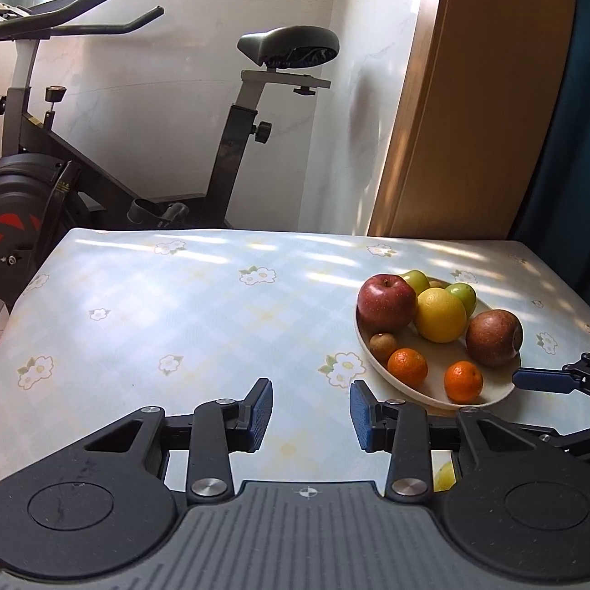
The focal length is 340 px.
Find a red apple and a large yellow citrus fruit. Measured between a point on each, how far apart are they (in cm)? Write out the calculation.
Red apple: pixel (387, 301), depth ≈ 31.4 cm
Large yellow citrus fruit: pixel (440, 319), depth ≈ 32.6 cm
Gap across the image ≈ 6.2 cm
Depth gap = 32.6 − 31.4 = 1.2 cm
Total distance = √(gap across the image² + depth gap²) = √(6.2² + 1.2²) = 6.3 cm
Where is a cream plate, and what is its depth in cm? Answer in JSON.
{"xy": [440, 356], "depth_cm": 34.2}
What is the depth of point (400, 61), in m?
0.466
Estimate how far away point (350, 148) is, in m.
0.726
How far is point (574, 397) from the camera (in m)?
0.317
